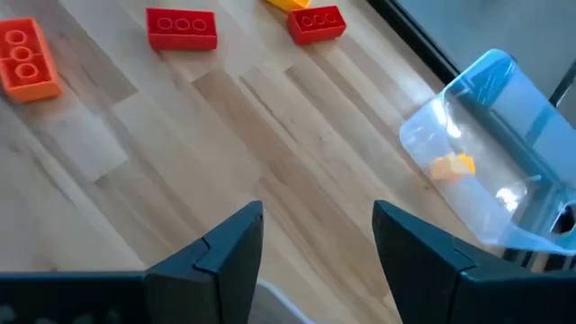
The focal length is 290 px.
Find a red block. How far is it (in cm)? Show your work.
Position in the image: (181, 28)
Edge pixels: (148, 28), (215, 28)
Apparent span = 215 - 148 = 67 px
Actual span ≈ 6.4 cm
Depth = focal length · actual span / apparent span = 290 · 6.4 / 67 = 27.7 cm
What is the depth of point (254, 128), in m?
0.30
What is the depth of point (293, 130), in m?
0.32
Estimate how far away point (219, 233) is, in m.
0.08
